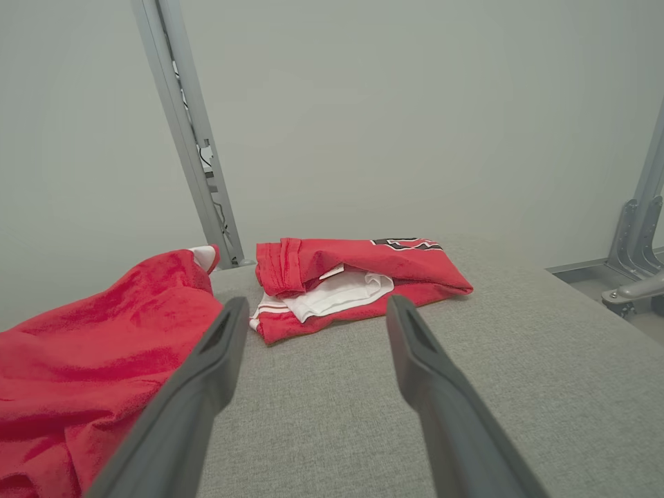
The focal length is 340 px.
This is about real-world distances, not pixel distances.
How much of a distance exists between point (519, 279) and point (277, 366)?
274 mm

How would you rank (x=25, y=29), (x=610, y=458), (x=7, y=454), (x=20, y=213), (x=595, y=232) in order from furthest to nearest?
(x=595, y=232)
(x=20, y=213)
(x=25, y=29)
(x=610, y=458)
(x=7, y=454)

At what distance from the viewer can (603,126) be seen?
790 mm

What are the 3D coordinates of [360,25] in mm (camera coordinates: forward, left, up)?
(626, -49, 390)

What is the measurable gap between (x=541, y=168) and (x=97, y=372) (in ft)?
2.963

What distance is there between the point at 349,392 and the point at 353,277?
0.132 m

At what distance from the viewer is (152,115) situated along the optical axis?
1.999 feet

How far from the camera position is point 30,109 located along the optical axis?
0.564m

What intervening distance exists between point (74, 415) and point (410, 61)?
719 mm

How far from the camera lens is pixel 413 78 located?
0.678 metres

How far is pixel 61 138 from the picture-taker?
0.591 meters

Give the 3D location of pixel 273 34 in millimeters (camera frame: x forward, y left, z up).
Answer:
(606, 102, 368)

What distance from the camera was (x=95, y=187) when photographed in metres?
0.633

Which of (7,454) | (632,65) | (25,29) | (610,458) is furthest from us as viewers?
(632,65)

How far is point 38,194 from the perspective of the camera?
0.616 metres

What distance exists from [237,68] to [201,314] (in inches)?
20.54

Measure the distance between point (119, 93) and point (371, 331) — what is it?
0.605 metres

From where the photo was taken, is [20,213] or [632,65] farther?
[632,65]

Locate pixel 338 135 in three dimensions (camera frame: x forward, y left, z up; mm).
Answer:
(693, -11, 222)

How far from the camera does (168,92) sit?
604 mm

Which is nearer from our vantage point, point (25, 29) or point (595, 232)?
point (25, 29)

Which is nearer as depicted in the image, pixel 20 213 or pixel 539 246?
pixel 20 213

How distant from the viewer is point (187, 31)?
58.0 centimetres
